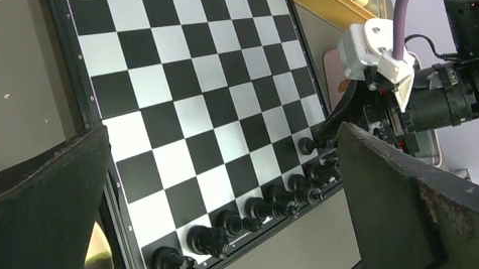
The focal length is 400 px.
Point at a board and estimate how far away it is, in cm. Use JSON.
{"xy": [188, 55], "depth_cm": 38.8}
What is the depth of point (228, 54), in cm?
42.2
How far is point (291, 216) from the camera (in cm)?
40.0
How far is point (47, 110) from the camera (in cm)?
31.3
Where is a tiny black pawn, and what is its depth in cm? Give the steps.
Location: (257, 209)
Edge pixels: (246, 204), (271, 213)
Span in pixels = √((271 - 246)² + (213 - 204)²) = 27 px
Actual span ≈ 2.5 cm
Depth = focal length · actual span / span in pixels = 400 · 2.5 / 27 = 37.0 cm
